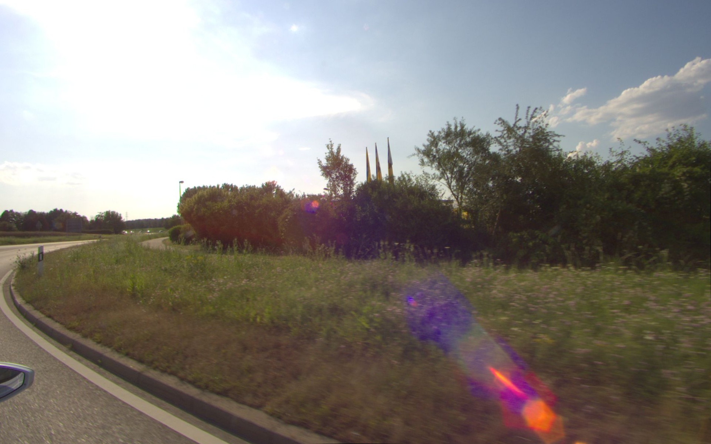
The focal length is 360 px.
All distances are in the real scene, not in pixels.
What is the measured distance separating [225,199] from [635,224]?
2279 cm

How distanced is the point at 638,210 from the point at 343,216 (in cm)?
943

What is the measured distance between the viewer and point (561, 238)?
1146 cm

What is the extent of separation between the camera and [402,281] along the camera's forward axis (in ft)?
19.8

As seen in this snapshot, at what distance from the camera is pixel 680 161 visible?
1109 cm

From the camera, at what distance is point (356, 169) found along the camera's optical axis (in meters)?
16.9

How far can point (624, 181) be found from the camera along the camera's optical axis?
37.5 ft

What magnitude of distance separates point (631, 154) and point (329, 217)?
11.0 m

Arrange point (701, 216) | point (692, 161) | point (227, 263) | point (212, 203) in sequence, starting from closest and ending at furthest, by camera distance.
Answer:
point (227, 263) → point (692, 161) → point (701, 216) → point (212, 203)

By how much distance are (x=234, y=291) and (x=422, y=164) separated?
1156 cm

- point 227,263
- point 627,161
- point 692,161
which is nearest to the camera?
point 227,263

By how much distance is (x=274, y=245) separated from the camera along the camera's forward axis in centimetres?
1951

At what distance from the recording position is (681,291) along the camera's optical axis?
5007 mm

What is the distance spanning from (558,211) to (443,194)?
408 cm

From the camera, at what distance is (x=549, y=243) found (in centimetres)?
1188

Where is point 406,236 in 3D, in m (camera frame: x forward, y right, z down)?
(12.87, 1.79, 0.28)

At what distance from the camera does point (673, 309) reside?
171 inches

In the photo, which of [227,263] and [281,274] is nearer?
[281,274]

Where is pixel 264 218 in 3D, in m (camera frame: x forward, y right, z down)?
(19.86, -4.97, -0.56)

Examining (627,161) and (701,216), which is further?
(627,161)

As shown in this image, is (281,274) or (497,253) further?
(497,253)

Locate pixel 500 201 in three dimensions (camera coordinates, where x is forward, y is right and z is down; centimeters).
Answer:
(1153, 459, -82)

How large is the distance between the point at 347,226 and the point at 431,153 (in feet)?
16.0
